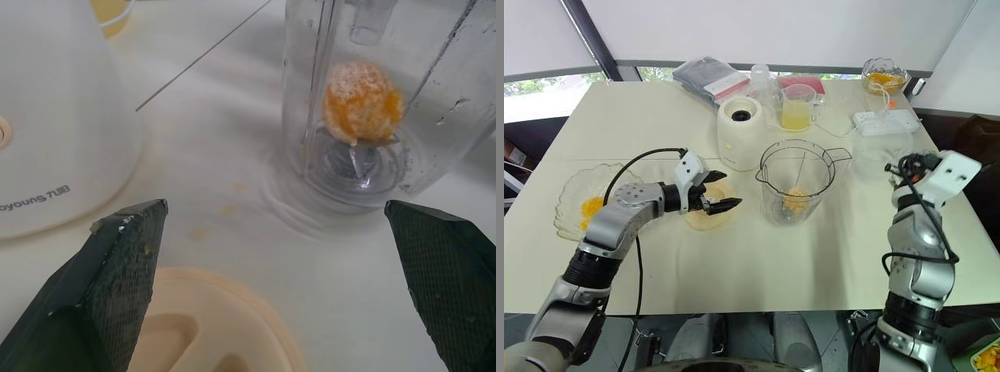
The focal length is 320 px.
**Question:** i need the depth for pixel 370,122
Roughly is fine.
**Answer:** About 20 cm.

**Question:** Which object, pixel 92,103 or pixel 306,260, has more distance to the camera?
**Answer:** Pixel 306,260 is more distant.

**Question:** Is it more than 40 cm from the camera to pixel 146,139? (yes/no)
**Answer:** No.

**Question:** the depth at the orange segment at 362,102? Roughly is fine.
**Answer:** The depth is 20 cm.

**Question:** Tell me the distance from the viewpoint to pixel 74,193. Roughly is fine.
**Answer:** Its depth is about 19 cm.

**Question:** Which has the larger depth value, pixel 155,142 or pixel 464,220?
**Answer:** Pixel 155,142 is further.

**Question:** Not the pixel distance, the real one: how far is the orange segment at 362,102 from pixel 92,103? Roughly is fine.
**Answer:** Just about 16 cm.

